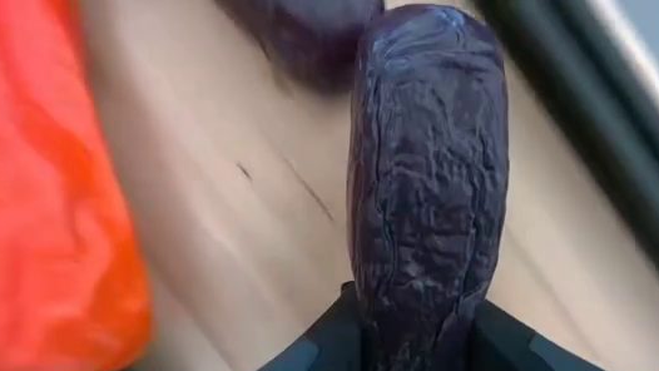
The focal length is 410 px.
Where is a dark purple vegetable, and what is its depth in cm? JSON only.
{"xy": [426, 188], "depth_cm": 7.1}
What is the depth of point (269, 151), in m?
0.130
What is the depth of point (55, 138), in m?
0.100
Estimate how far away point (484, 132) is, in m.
0.071
